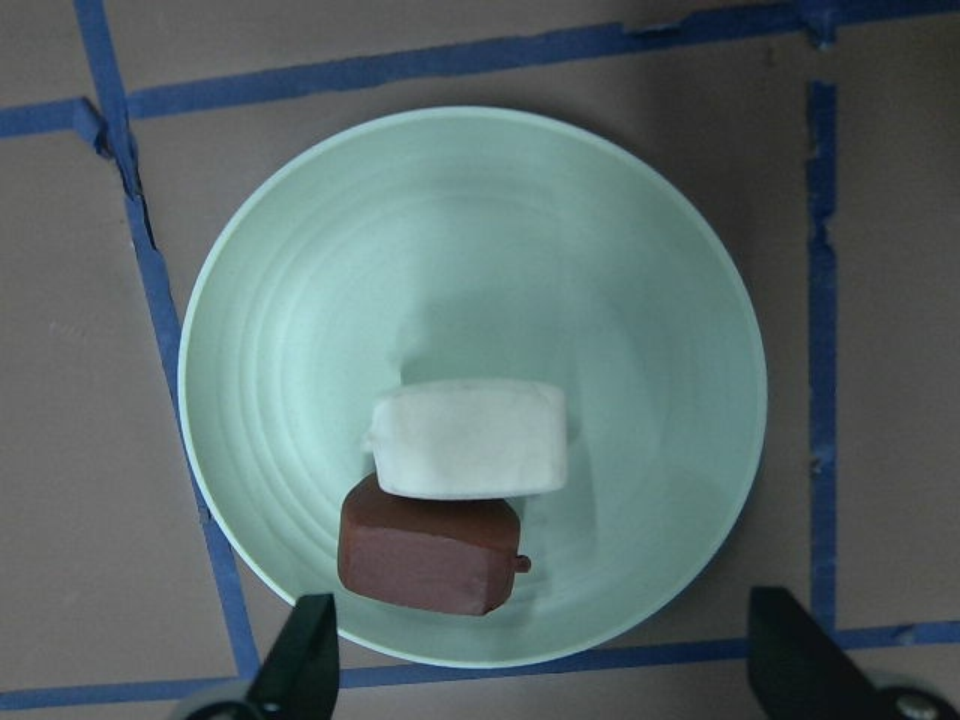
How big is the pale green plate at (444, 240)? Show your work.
Physical size ≈ 19.6 cm
Edge pixels: (181, 366), (766, 408)
Size in pixels = √((766 - 181)² + (408 - 366)²) = 587 px
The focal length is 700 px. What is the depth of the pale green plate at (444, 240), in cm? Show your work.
Depth = focal length × physical size / size in pixels = 700 × 19.6 / 587 = 23.4 cm
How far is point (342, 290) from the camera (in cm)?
24.8
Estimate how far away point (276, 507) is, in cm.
26.2
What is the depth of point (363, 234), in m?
0.242
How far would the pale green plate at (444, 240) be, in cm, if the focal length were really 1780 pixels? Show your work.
Depth = focal length × physical size / size in pixels = 1780 × 19.6 / 587 = 59.4 cm
